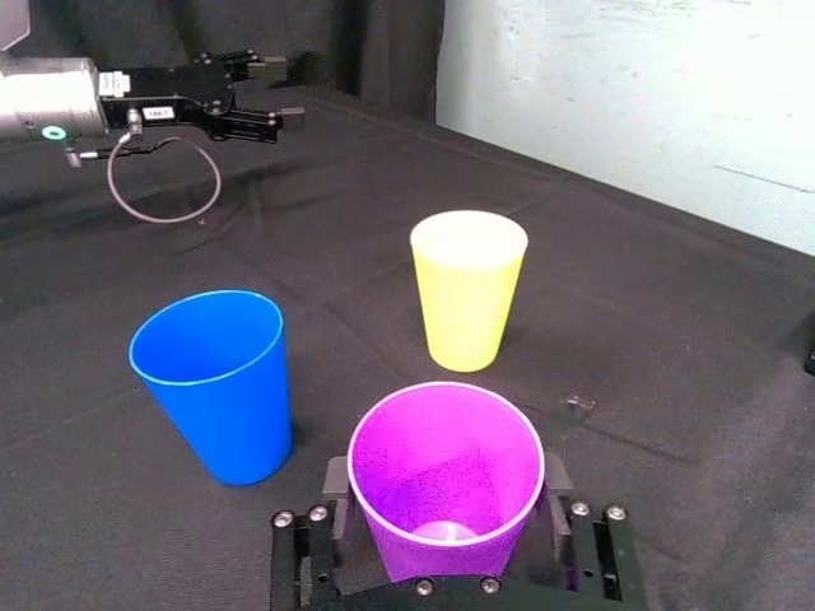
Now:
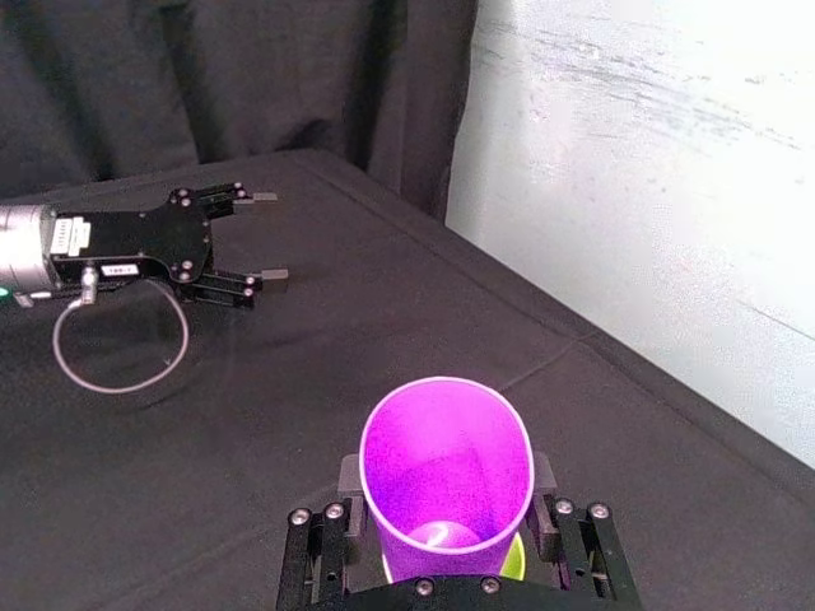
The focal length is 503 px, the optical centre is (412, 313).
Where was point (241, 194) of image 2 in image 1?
[254, 57]
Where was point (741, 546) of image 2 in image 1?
[712, 291]
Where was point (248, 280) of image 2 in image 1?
[271, 114]
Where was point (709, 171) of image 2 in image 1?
[673, 46]
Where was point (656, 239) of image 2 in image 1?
[632, 125]
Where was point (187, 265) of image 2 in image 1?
[217, 102]
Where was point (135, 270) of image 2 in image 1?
[171, 113]
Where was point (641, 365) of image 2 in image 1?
[620, 195]
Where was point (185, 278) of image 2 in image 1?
[216, 111]
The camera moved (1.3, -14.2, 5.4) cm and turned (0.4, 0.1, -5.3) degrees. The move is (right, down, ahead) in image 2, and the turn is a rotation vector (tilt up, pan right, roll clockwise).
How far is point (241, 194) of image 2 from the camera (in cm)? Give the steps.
In image 1: (254, 57)
Lens distortion: small
Corrected for the turn = (254, 57) rotated by (-0.4, -0.1, 5.3) degrees = (278, 48)
Shift in y = 48 - 194 = -146 px
Pixels from centre = 48 - 313 = -265 px
Depth = (focal length * move down - pixels from centre * move ahead) / shift = (503 * (-14.2) - (-265) * 5.4) / (-146) = (-7142.6 - (-1431)) / (-146) = -5711.6 / (-146) = 39.1 cm
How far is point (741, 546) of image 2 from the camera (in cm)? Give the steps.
In image 1: (712, 291)
Lens distortion: small
Corrected for the turn = (712, 291) rotated by (-0.4, -0.1, 5.3) degrees = (711, 322)
Shift in y = 322 - 546 = -224 px
Pixels from centre = 322 - 313 = 9 px
Depth = (focal length * move down - pixels from centre * move ahead) / shift = (503 * (-14.2) - 9 * 5.4) / (-224) = (-7142.6 - 48.6) / (-224) = -7191.2 / (-224) = 32.1 cm
